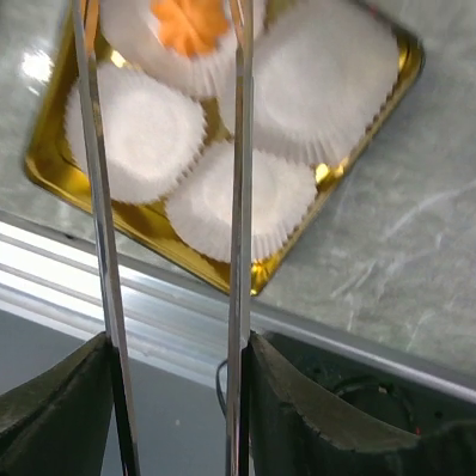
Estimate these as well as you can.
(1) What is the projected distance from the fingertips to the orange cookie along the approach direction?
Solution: Roughly 0.200 m.
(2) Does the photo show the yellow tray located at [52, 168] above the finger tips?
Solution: Yes.
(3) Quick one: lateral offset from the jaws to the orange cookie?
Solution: Right by 0.002 m.
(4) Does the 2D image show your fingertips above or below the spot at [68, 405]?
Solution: Above.
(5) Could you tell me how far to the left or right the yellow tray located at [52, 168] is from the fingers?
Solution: Left by 0.089 m.
